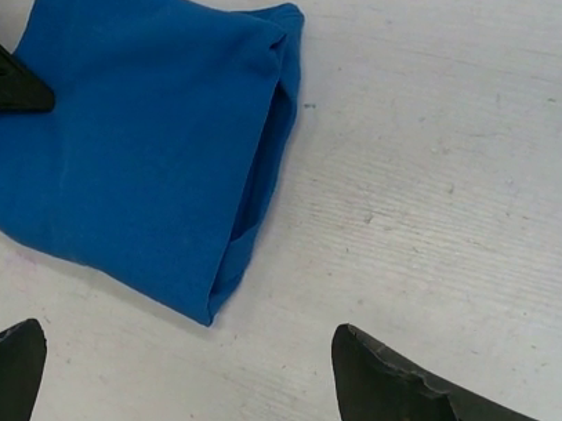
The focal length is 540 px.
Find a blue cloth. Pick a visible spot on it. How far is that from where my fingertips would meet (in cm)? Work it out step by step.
Where the fingertips would meet: pixel (186, 337), depth ≈ 14.9 cm
Blue cloth: pixel (142, 182), depth ≈ 33.8 cm
Ahead = object depth - fingertip depth = 33.8 - 14.9 = 18.9 cm
Right of the fingertips ≈ -3.5 cm
Down from the fingertips ≈ -7.6 cm
Straight-line distance = sqrt(ahead^2 + right^2 + down^2) = sqrt(18.9^2 + (-3.5)^2 + (-7.6)^2) = 20.7 cm
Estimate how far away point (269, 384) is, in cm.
33.1
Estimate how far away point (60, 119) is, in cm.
35.7
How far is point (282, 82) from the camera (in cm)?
31.9
